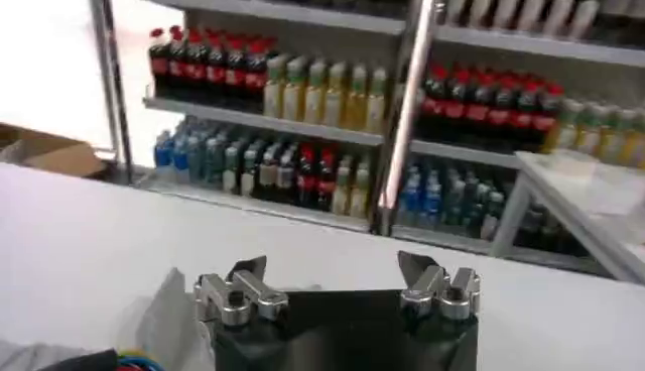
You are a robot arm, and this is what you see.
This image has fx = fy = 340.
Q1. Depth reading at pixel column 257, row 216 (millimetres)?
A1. 461 millimeters.

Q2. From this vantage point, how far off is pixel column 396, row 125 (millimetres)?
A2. 1017 millimeters.

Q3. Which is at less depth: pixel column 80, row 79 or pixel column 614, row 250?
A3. Pixel column 614, row 250.

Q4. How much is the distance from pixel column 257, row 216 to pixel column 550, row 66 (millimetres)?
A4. 1364 millimeters.

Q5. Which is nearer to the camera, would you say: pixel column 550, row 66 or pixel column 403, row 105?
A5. Pixel column 403, row 105.

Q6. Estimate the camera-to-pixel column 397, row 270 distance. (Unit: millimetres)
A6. 391 millimeters.

